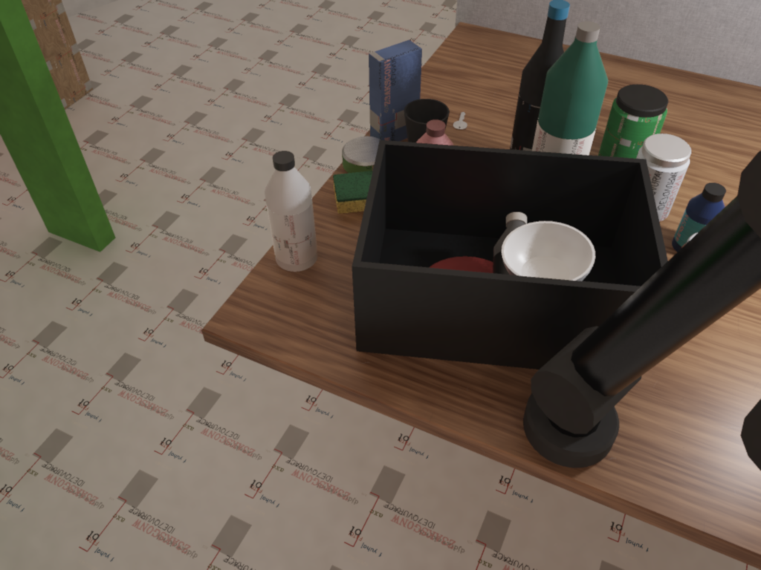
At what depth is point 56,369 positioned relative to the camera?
182.7cm

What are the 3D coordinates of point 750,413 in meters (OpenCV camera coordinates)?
(0.264, 0.092, 0.489)

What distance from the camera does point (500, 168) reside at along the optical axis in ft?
3.29

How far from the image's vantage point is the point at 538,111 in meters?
1.10

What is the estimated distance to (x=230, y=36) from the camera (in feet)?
9.98

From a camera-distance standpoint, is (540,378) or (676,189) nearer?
(540,378)

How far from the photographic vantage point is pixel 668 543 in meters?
1.50

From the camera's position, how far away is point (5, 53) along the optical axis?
5.398ft

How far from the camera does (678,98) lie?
1382mm

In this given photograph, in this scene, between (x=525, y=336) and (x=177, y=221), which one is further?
(x=177, y=221)

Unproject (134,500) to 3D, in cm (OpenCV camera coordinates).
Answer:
(-56.5, 49.5, 157.6)

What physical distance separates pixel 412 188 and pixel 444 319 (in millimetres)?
259

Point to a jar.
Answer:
(633,120)

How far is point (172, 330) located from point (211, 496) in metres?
0.53

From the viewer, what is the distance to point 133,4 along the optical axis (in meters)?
3.26

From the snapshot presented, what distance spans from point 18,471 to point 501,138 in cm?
134.3

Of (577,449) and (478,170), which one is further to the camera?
(478,170)

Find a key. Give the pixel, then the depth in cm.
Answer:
[460, 123], 132.1 cm

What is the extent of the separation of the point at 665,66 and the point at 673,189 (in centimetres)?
52.2
